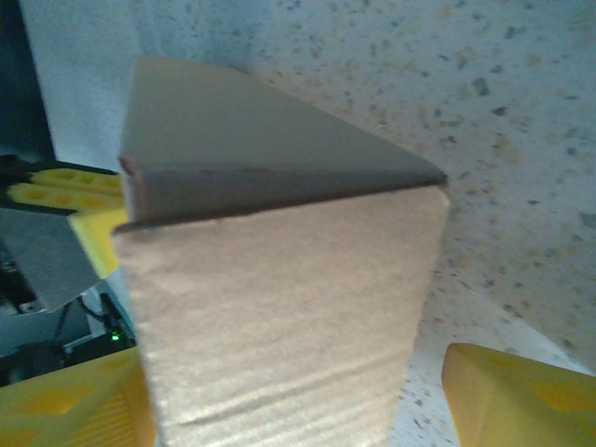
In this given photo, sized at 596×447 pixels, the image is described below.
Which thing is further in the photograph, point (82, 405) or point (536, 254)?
point (536, 254)

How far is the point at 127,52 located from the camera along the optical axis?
9.98 inches

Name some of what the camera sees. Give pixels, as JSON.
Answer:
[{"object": "paper box", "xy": [280, 308]}]

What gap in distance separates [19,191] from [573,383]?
0.687 ft

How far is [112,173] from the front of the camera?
0.199 m

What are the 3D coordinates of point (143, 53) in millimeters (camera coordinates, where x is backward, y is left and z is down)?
(-233, 100, -112)

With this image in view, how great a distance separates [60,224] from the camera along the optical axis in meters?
0.154

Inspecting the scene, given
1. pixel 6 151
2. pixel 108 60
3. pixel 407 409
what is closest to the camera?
pixel 407 409

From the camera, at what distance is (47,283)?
167 mm

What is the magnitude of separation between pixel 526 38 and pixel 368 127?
49mm

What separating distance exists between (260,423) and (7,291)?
6.59 inches

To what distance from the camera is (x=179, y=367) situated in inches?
2.37

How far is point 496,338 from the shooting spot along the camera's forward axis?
0.105 metres

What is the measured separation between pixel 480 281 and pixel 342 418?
55 mm

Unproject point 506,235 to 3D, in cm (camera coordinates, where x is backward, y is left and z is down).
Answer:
(-9.6, -5.5, 0.2)

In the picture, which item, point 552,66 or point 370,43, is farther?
point 370,43

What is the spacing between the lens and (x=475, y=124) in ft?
0.308

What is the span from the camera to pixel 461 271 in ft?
0.354
